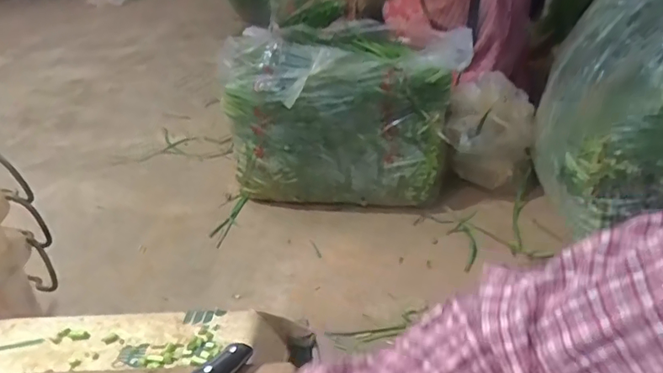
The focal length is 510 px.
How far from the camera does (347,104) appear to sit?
39.78 inches

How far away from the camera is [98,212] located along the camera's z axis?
1378mm

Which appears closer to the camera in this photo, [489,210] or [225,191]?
[489,210]

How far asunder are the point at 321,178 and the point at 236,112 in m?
0.247

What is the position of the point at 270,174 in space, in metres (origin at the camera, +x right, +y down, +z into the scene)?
(-0.143, -0.029, 1.205)

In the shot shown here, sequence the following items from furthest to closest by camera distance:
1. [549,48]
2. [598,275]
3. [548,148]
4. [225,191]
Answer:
[225,191] → [549,48] → [548,148] → [598,275]

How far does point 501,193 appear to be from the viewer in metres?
1.105

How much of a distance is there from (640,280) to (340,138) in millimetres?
840

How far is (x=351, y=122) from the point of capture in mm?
1030

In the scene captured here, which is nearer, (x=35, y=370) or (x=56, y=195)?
(x=35, y=370)

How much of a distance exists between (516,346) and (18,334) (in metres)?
0.578

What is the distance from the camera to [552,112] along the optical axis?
0.915 meters

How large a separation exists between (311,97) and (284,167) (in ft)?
0.630

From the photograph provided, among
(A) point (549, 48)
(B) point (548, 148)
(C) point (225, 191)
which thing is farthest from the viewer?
(C) point (225, 191)

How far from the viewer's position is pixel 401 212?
1.144 m

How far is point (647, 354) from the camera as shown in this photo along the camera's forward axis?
237 millimetres

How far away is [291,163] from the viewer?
116.1 cm

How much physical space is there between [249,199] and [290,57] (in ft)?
1.261

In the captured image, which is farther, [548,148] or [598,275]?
[548,148]

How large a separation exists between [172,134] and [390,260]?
2.985ft

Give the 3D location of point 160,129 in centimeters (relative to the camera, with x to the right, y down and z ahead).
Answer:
(-55.3, -18.3, 165.8)

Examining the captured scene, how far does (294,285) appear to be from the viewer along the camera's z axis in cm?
108.7

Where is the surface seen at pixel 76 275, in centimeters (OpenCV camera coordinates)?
(-57.9, 20.2, 116.9)
